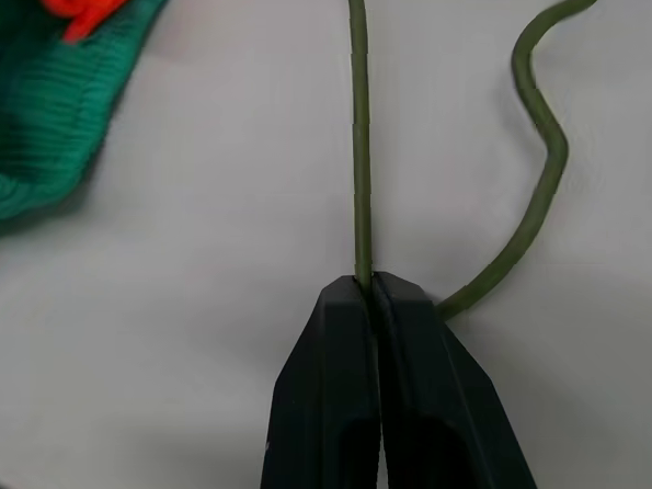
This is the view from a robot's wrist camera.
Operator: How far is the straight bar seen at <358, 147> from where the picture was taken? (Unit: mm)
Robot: About 96 mm.
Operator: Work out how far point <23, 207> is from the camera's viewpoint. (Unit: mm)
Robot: Roughly 100 mm.
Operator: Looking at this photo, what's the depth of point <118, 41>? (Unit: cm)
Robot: It's roughly 11.0 cm from the lens.
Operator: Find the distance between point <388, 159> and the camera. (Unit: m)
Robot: 0.096 m or so.
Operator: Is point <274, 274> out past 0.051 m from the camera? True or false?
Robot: True
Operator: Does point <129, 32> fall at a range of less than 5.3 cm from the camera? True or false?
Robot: False
